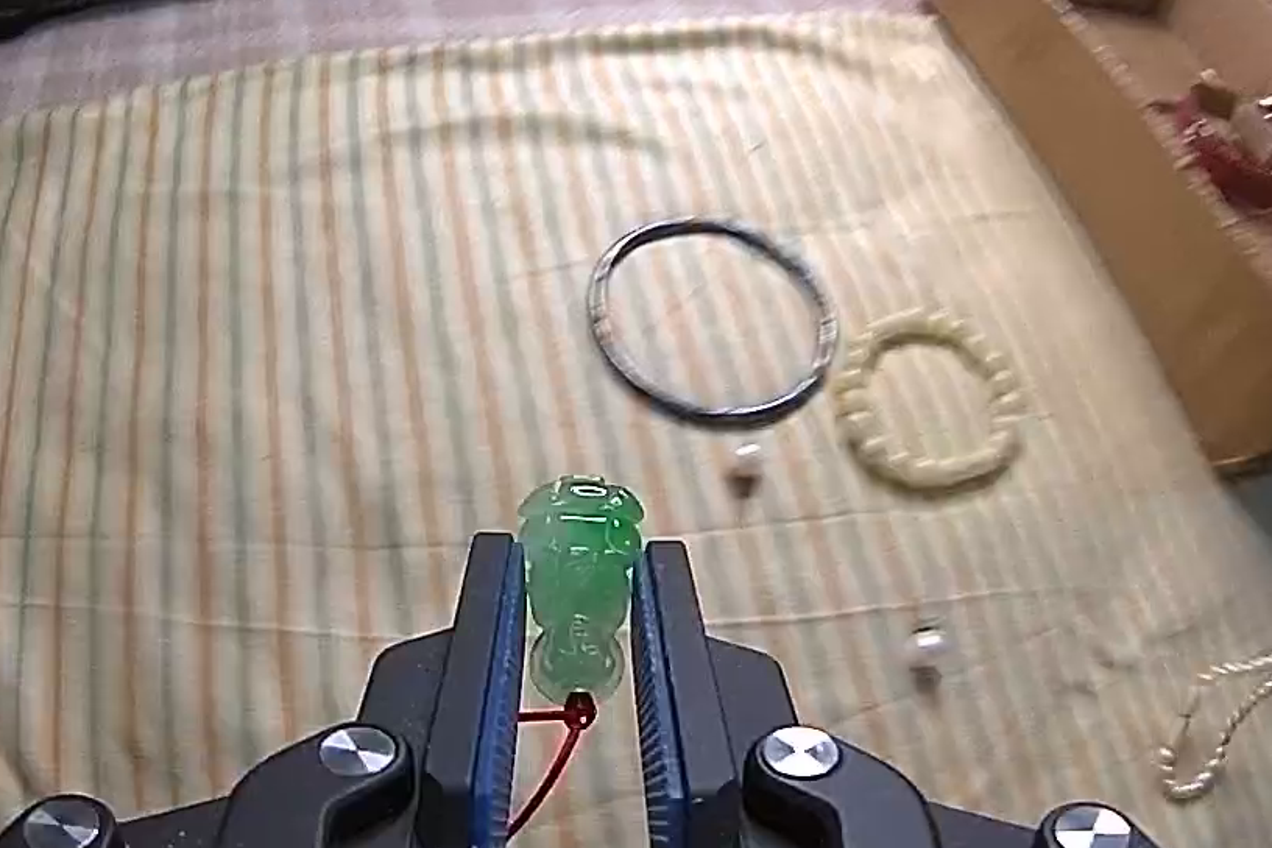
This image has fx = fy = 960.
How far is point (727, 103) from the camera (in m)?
0.325
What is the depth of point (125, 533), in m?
0.209
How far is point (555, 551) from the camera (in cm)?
12.2
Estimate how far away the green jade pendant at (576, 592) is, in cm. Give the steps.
Physical size ≈ 2.9 cm
Edge pixels: (571, 695), (583, 474)
Apparent size = √((583 − 571)² + (695 − 474)²) = 221 px
Distance = focal length × physical size ÷ apparent size = 960 × 2.9 ÷ 221 = 12.6 cm
